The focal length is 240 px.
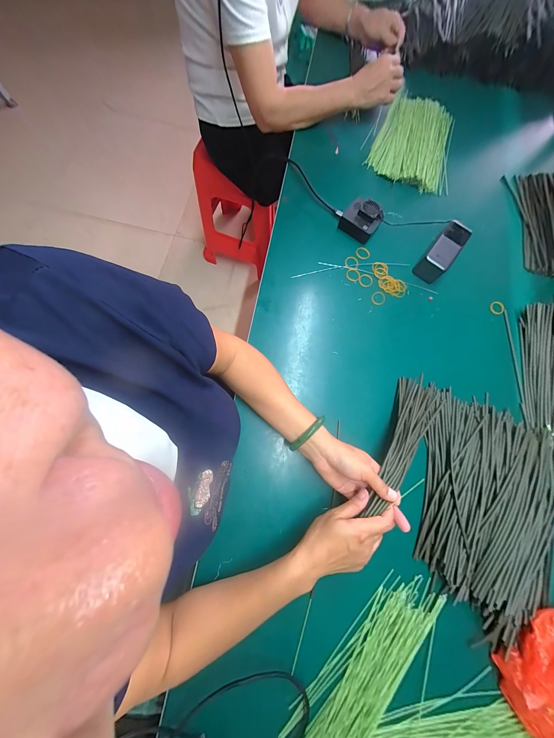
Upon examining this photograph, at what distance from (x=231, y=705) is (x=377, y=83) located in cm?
118.9

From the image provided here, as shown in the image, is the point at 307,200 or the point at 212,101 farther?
the point at 212,101

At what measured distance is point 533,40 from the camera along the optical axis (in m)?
0.572

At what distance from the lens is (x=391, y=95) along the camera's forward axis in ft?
1.861

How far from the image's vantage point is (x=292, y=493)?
41.9cm

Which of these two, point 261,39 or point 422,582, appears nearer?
point 422,582

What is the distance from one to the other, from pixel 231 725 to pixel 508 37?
1.469 metres

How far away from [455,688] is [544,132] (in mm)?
1339

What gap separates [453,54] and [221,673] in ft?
4.754

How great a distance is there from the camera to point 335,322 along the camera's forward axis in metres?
0.505

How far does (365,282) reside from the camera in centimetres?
53.3

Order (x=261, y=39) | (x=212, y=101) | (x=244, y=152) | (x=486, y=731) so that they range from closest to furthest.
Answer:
(x=486, y=731)
(x=261, y=39)
(x=212, y=101)
(x=244, y=152)

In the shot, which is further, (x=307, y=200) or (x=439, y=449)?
(x=307, y=200)

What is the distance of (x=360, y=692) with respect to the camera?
0.357 m

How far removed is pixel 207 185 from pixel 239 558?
1209 mm

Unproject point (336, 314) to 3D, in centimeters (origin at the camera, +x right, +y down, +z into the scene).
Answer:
(12.6, -11.6, 50.9)

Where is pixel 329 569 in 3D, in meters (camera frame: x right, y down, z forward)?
(0.072, 0.275, 0.327)

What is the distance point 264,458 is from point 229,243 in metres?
1.061

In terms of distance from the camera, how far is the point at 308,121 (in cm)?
58.7

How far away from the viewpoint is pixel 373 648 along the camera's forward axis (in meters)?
0.370

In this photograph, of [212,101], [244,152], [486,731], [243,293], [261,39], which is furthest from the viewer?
[243,293]

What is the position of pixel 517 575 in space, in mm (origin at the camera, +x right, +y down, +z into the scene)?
(368, 317, 366)

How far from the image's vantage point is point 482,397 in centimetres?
48.2
